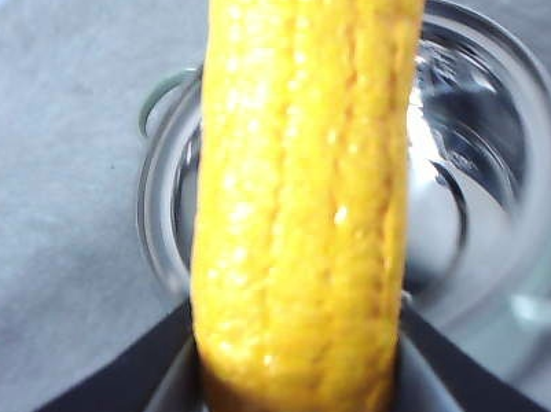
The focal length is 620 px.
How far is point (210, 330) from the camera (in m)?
0.098
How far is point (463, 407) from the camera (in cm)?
7.7
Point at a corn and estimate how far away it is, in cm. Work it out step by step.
Location: (305, 136)
Edges: (201, 151), (407, 161)
Apparent size = sqrt((407 - 201)**2 + (161 - 151)**2) = 206 px
Physical size ~ 3.3 cm
Distance = focal length * physical size / apparent size = 620 * 3.3 / 206 = 9.9 cm
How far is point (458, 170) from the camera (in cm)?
41.8
